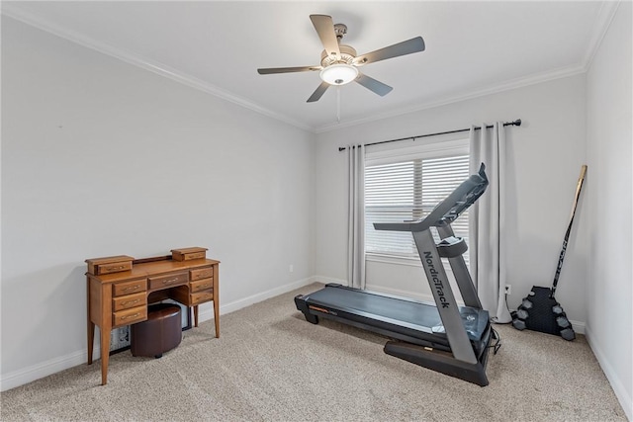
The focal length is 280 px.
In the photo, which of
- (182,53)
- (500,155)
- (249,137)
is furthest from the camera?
(249,137)

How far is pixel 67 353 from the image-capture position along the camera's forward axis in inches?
92.4

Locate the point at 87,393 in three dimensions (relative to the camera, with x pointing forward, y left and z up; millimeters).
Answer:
(2014, 1620, -1295)

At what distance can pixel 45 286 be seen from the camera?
224 cm

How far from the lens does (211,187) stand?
135 inches

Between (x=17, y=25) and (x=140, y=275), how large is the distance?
6.83 ft

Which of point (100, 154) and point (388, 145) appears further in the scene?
point (388, 145)

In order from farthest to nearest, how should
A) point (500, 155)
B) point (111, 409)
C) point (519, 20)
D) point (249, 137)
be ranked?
1. point (249, 137)
2. point (500, 155)
3. point (519, 20)
4. point (111, 409)

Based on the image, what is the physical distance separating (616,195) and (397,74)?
2151 millimetres

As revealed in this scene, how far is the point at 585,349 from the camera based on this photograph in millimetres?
2605

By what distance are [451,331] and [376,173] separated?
106 inches

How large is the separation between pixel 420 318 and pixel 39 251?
3.31 meters

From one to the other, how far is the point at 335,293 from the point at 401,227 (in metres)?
1.59

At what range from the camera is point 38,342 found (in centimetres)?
221

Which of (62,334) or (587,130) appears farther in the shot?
(587,130)

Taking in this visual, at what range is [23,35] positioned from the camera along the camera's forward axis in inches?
84.6

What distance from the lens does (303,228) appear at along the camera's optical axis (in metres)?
4.82

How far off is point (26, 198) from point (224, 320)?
2124 mm

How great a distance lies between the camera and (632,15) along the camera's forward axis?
1.79 metres

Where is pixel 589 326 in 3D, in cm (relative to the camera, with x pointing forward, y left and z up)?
(273, -262, -111)

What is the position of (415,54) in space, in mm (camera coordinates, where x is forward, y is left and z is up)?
(2697, -942, 1481)

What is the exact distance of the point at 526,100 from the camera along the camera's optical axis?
3201 mm
